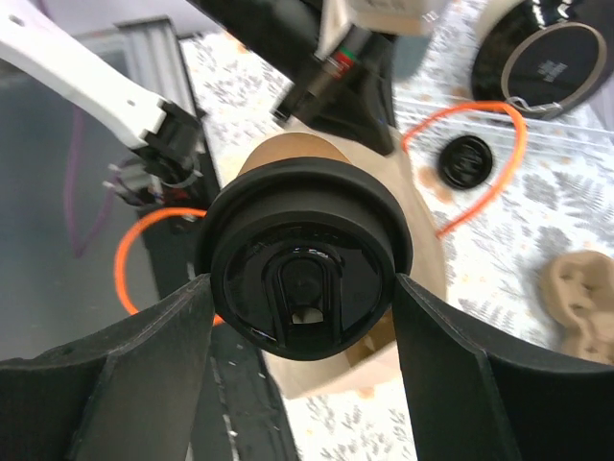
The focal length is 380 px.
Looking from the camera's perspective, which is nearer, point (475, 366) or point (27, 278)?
point (475, 366)

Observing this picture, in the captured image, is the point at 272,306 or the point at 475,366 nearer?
the point at 475,366

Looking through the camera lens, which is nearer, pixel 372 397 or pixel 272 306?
pixel 272 306

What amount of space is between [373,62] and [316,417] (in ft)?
1.524

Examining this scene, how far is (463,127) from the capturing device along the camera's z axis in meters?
0.668

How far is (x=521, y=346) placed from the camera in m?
0.079

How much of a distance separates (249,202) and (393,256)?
0.060 metres

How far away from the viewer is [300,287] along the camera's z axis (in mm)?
144

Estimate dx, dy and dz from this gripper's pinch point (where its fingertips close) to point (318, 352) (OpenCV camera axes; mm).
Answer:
(6, 28, 2)

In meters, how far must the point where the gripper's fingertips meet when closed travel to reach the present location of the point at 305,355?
0.030

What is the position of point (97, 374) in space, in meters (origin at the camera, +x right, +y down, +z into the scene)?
(-0.036, 0.024, 0.064)

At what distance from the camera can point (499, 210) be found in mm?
627

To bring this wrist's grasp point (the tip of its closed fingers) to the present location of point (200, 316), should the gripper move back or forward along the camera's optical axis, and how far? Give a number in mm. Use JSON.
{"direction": "back", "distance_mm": 25}

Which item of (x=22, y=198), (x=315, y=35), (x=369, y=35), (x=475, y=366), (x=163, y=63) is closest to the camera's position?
(x=475, y=366)

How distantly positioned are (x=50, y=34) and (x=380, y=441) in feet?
2.039

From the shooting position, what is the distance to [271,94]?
2.167 ft

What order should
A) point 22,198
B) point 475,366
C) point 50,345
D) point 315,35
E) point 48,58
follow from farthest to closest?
point 22,198 → point 50,345 → point 48,58 → point 315,35 → point 475,366

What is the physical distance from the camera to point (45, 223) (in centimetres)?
56.8

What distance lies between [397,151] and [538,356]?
0.840 ft

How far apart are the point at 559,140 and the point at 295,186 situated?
727 millimetres

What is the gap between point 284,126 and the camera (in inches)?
11.25

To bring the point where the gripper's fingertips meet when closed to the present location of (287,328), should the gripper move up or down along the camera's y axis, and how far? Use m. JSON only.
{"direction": "down", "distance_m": 0.018}

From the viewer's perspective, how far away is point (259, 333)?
0.153 metres

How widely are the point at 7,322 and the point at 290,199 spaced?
1.938 ft

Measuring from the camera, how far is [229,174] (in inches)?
24.08

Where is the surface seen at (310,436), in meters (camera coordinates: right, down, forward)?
(0.004, 0.275, 0.511)

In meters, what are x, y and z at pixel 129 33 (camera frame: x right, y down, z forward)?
(-0.325, -0.368, 0.680)
